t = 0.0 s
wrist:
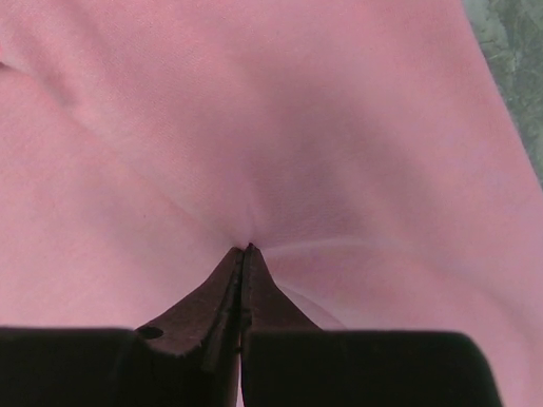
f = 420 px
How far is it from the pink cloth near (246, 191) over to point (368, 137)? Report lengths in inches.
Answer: around 1.7 in
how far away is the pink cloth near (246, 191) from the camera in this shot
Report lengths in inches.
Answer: around 5.4 in
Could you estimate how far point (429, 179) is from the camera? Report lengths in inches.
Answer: around 5.8 in
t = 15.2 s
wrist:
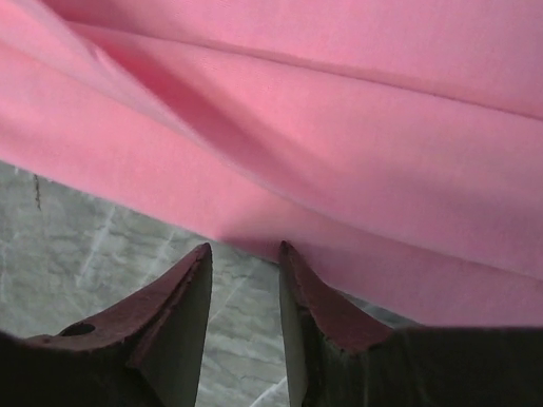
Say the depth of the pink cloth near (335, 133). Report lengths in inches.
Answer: around 4.8 in
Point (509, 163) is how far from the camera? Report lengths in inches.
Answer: around 4.2 in
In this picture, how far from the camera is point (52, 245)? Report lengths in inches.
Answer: around 8.1 in
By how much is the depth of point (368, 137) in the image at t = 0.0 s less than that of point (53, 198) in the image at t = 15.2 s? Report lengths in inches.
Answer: 2.2 in
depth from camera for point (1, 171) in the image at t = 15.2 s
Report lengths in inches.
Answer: around 7.9 in
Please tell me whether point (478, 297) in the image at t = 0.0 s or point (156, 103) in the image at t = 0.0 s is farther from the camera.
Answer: point (478, 297) in the image at t = 0.0 s
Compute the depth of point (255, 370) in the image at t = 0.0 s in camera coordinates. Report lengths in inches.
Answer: around 1.3 in
